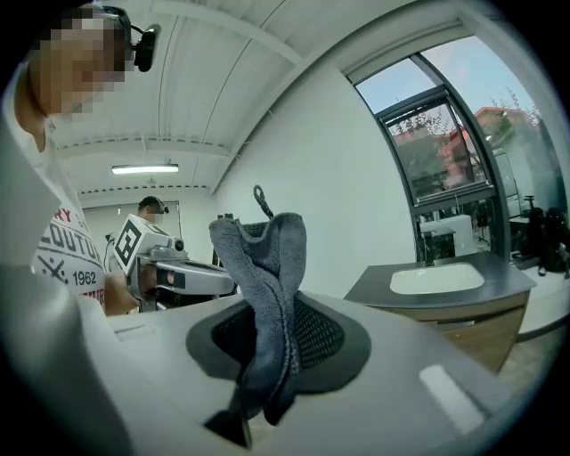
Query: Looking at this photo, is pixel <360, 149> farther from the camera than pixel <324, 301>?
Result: Yes.
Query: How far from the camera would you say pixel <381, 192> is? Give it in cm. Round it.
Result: Maybe 79 cm.
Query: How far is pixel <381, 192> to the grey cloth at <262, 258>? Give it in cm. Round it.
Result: ~103 cm
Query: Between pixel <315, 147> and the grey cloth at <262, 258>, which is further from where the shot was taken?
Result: Pixel <315, 147>, it's more distant.
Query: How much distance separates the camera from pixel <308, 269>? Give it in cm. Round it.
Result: Roughly 136 cm from the viewpoint.
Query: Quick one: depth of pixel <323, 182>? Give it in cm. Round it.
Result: Its depth is about 115 cm.
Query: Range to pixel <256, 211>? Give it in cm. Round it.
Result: Estimated at 207 cm.
